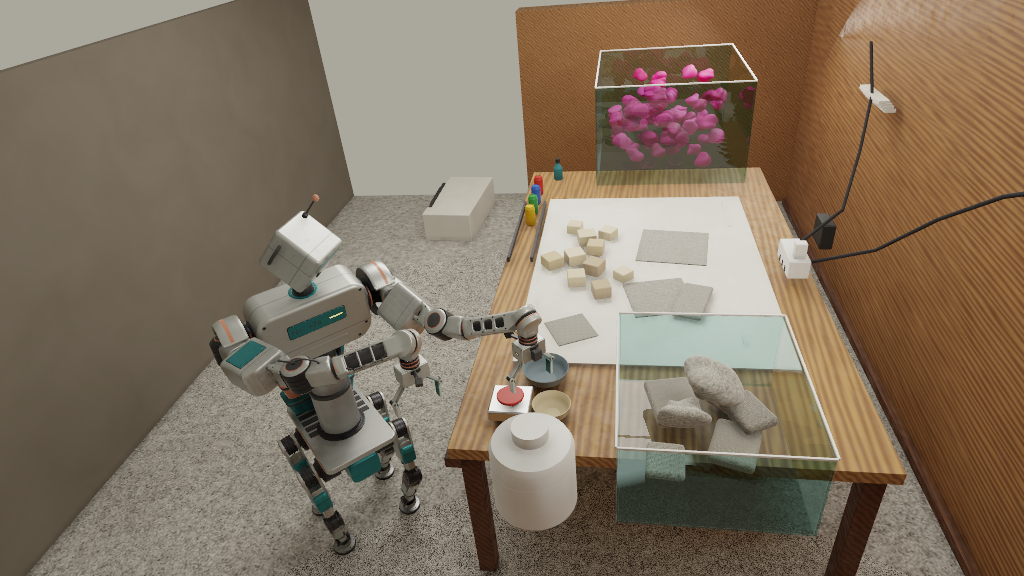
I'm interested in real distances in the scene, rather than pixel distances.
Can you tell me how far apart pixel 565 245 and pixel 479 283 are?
52.50 inches

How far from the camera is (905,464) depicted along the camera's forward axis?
2.861m

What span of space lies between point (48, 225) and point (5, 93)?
1.887 feet

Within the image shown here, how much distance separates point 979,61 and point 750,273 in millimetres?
1172

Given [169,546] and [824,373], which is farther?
[169,546]

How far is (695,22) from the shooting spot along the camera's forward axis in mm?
4593

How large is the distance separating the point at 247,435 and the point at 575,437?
81.70 inches

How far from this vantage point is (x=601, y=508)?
2796 millimetres

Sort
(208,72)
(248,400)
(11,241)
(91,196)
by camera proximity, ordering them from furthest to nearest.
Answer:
(208,72)
(248,400)
(91,196)
(11,241)

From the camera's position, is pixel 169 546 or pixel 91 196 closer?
pixel 169 546

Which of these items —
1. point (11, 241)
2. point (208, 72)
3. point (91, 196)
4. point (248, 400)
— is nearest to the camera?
point (11, 241)

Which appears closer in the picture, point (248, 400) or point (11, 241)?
point (11, 241)

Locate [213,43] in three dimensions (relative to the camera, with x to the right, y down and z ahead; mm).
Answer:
(-1900, -1556, 3972)

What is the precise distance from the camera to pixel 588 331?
103.75 inches

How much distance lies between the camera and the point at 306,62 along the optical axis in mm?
5145

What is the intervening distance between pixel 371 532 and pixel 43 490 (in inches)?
59.28

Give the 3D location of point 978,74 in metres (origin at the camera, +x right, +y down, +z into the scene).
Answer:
(1.788, -0.818, 2.391)

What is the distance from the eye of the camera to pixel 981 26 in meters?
2.375

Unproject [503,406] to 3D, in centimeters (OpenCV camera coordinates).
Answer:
(-3.0, 42.1, 221.9)

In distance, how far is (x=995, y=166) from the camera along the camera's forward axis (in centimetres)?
227.7

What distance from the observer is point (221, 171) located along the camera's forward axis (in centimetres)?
406.5

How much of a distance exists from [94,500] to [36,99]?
1913mm

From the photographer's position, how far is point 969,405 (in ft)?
7.970
